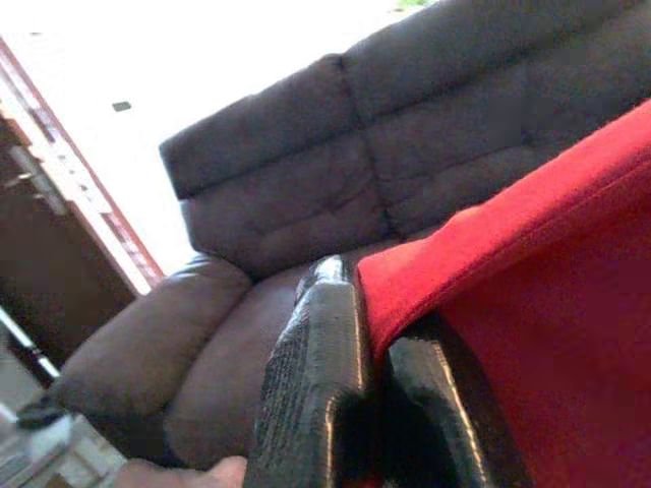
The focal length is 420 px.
Estimate the distance from the camera to point (x=284, y=123). No need to be exact.
=> By my estimate, point (x=284, y=123) is 1020 millimetres from the camera.
Point (x=411, y=216) is how far from the camera? No need to be exact.
=> The camera sees point (x=411, y=216) at a depth of 977 millimetres.
Which one's nearer, point (x=362, y=80) or point (x=395, y=337)?
=> Between point (x=362, y=80) and point (x=395, y=337), the lens is nearest to point (x=395, y=337).
How far off is point (x=434, y=100) from whoever took this picture? No need to be exact.
=> Point (x=434, y=100) has a depth from the camera of 922 millimetres.
What distance separates point (x=100, y=337) from the camera? No need to be exact.
=> The estimated depth of point (x=100, y=337) from the camera is 939 millimetres.
